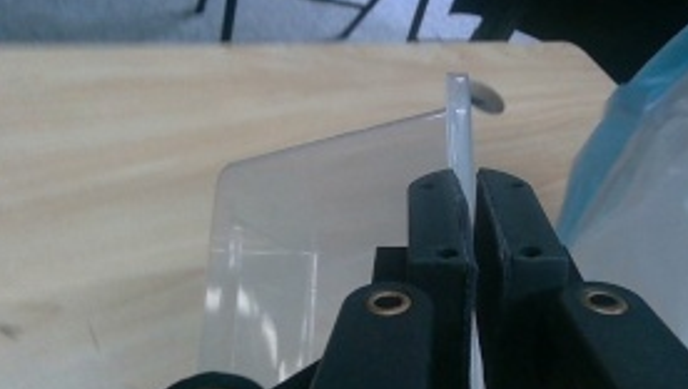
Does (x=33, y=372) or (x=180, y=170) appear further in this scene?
(x=180, y=170)

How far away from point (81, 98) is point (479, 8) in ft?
4.435

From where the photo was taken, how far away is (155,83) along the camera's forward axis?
0.405m

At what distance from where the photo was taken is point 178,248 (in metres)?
0.324

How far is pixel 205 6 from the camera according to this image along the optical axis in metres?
1.531

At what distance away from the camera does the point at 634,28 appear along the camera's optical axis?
4.274 feet

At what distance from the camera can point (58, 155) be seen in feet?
1.121

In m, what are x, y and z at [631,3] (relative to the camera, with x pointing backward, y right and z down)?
(-1.296, 0.732, -0.487)

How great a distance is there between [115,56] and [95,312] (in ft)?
0.670

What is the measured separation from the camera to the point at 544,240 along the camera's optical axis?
8.0 cm

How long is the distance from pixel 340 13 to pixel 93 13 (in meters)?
0.693

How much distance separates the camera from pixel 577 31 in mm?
1405

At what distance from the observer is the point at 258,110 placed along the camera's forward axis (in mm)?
419

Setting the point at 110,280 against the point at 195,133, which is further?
the point at 195,133

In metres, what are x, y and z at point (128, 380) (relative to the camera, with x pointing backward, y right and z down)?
(-0.270, -0.101, 0.088)

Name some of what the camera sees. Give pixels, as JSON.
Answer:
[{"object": "container", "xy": [307, 238]}]

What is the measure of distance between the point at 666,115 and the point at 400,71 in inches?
13.06

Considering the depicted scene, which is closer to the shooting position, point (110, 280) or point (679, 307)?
point (679, 307)
